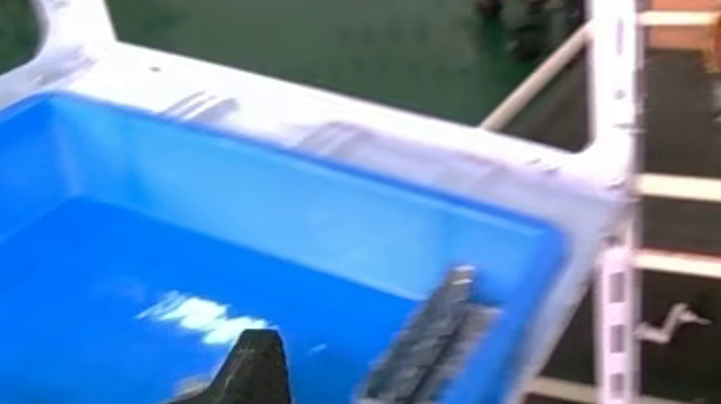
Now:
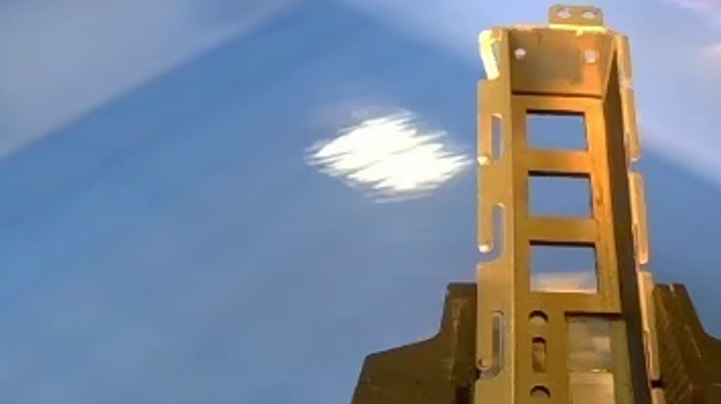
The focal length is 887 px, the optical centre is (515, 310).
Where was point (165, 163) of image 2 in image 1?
out of view
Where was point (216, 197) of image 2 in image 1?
out of view
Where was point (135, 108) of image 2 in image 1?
out of view
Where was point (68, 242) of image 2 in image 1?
out of view
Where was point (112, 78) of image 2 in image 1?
out of view
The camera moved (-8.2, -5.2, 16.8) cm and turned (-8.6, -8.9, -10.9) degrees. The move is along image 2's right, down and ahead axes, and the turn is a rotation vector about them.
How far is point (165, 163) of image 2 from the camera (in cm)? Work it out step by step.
Match in image 1: out of view, so can't triangulate
Estimated depth ≈ 34.3 cm
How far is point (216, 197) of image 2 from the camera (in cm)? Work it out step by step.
Match in image 1: out of view, so can't triangulate
Estimated depth ≈ 33.4 cm
